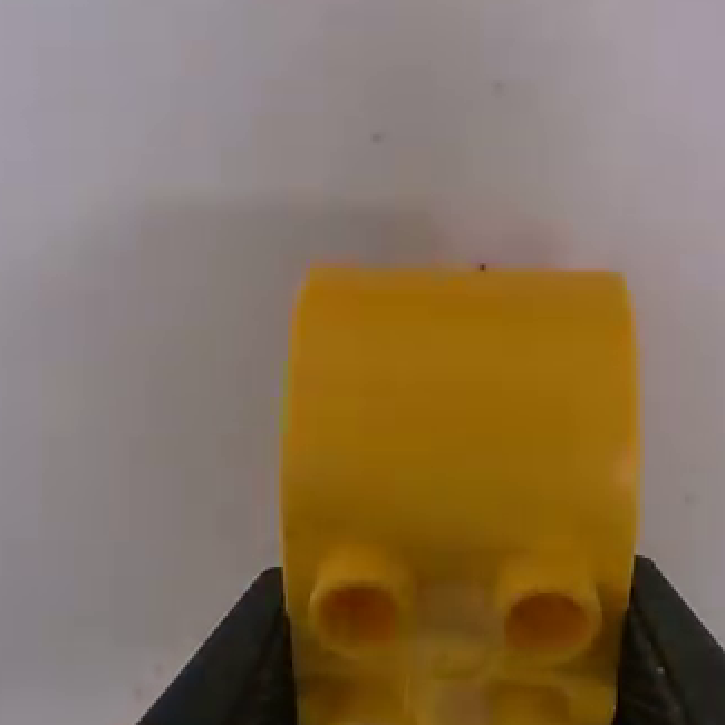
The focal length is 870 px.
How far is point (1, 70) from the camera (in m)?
0.101
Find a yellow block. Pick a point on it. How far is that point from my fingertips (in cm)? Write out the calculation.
Where the fingertips would meet: pixel (454, 614), depth ~ 9.5 cm
Yellow block: pixel (460, 402), depth ~ 7.8 cm
Forward = object depth - fingertip depth = 7.8 - 9.5 = -1.7 cm
Right of the fingertips ~ 0.0 cm
Down from the fingertips ~ -2.5 cm
Straight-line distance = sqrt(forward**2 + right**2 + down**2) = sqrt((-1.7)**2 + 0.0**2 + (-2.5)**2) = 3.0 cm
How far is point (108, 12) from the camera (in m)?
0.099
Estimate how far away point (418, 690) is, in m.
0.082
